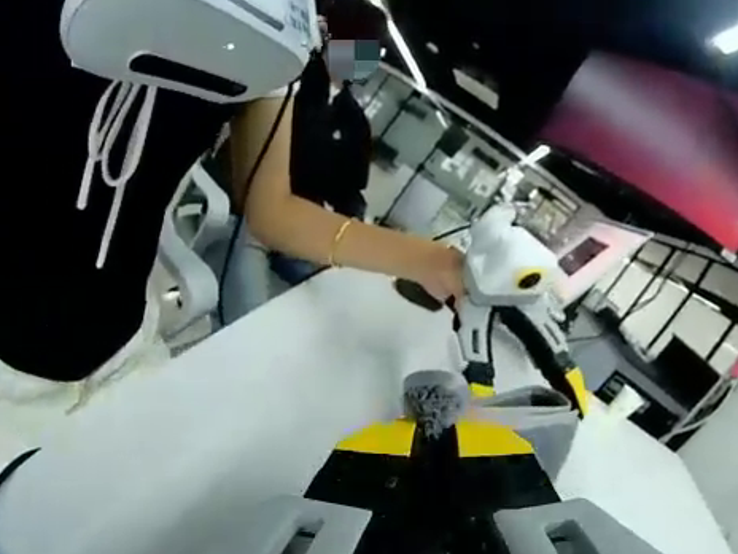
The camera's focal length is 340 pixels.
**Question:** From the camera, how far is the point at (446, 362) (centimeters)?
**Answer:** approx. 46.5cm

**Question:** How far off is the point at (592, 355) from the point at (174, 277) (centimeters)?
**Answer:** approx. 234.6cm

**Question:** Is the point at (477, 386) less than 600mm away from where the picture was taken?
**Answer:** yes

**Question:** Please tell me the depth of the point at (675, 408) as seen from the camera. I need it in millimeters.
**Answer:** approx. 1540mm

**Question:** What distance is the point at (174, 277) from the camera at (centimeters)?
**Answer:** approx. 43.8cm

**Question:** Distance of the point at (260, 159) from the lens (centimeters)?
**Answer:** approx. 40.3cm

